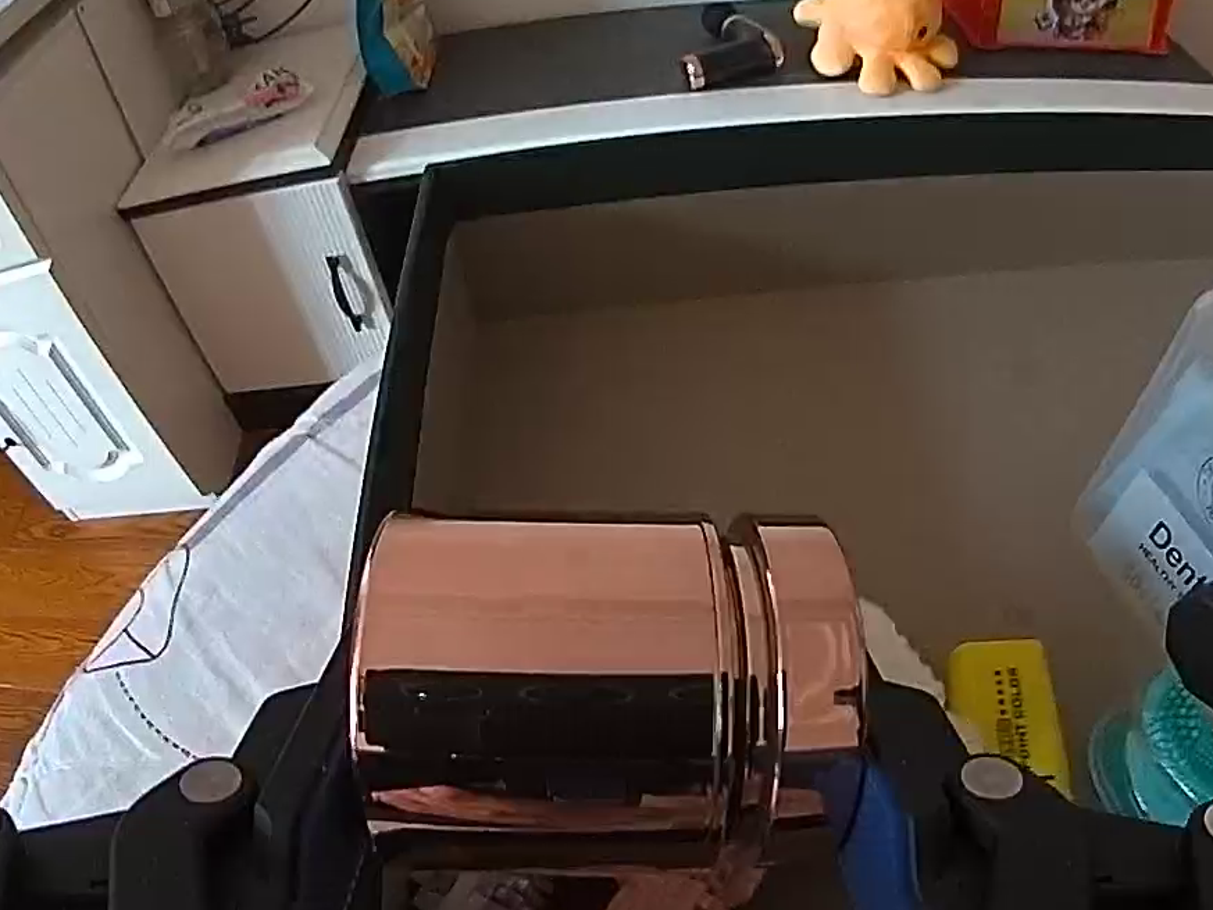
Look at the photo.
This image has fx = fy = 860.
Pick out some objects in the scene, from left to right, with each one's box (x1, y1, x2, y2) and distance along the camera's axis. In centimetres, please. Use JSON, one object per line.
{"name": "white cabinet", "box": [133, 178, 388, 393], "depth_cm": 101.7}
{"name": "yellow small box", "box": [946, 639, 1074, 799], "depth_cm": 14.4}

